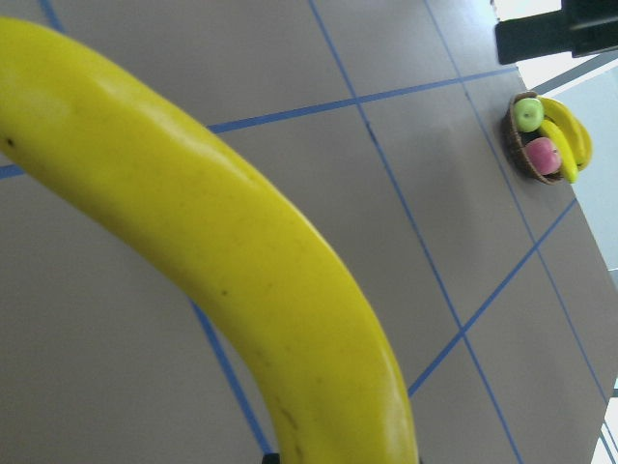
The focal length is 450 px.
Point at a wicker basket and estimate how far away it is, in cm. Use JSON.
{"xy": [514, 139], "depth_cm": 101.3}
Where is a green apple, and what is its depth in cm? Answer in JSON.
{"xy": [528, 113], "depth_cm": 103.1}
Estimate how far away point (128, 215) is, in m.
0.103
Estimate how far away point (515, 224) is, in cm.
95.1
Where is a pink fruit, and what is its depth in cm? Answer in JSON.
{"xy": [542, 152], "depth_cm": 101.0}
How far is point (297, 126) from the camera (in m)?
0.591
